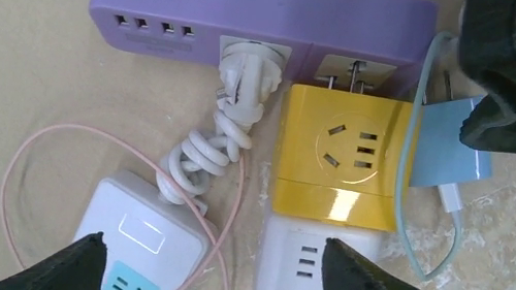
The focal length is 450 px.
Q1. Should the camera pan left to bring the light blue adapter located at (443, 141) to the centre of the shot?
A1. no

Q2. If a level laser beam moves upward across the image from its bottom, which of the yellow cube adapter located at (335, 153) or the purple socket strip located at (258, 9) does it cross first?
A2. the yellow cube adapter

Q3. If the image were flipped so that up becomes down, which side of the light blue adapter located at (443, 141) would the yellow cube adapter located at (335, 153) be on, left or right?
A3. left

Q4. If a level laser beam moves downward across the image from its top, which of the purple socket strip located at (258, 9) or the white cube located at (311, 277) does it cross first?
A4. the purple socket strip

